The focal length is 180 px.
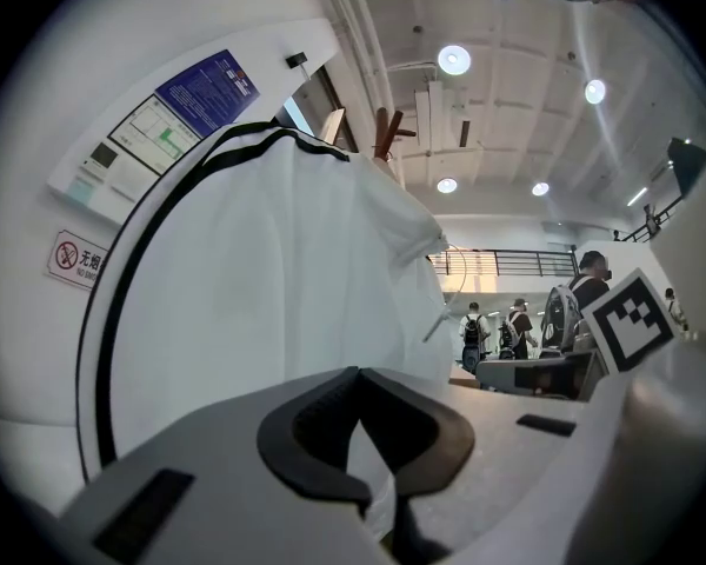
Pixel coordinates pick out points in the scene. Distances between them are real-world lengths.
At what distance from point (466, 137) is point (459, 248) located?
10.205 ft

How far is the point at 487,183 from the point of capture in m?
4.34

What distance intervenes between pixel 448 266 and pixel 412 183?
2.87 m

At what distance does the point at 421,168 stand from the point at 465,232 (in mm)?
2300

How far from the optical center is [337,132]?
6.359 ft

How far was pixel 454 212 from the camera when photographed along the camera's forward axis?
4.83 metres

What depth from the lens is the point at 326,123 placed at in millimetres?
2027

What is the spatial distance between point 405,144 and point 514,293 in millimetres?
4854

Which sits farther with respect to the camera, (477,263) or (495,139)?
(477,263)

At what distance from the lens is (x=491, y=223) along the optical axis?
4.45m

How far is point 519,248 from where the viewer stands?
12.966ft

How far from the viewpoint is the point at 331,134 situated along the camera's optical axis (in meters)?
1.91

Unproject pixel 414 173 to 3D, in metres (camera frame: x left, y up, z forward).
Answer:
(-1.811, 3.239, 4.608)

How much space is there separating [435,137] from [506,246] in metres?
3.61

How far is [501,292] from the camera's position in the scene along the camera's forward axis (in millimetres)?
3938

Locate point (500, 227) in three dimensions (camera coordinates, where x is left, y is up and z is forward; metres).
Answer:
(-4.462, 1.673, 4.299)

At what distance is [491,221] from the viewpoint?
4.46 meters

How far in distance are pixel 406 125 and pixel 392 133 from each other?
424.2cm

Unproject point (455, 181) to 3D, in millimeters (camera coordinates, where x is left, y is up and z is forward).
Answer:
(-2595, 2568, 3756)
